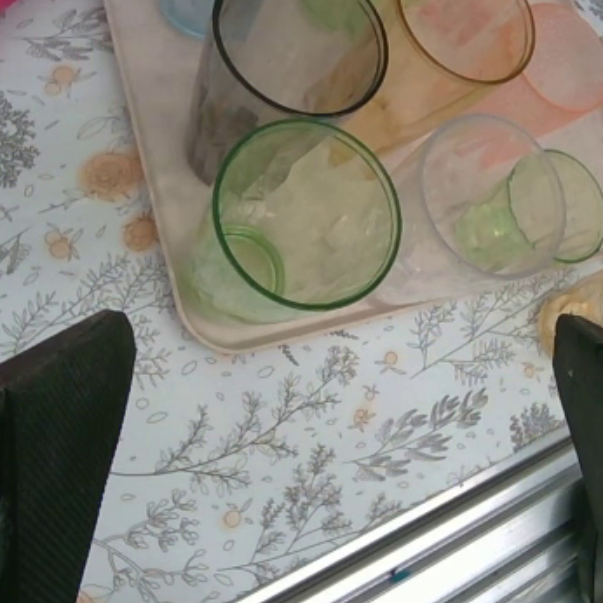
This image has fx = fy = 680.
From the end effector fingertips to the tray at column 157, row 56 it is 330 mm.
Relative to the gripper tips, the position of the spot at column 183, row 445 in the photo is lower.
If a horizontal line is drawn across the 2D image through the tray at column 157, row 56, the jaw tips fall below it.
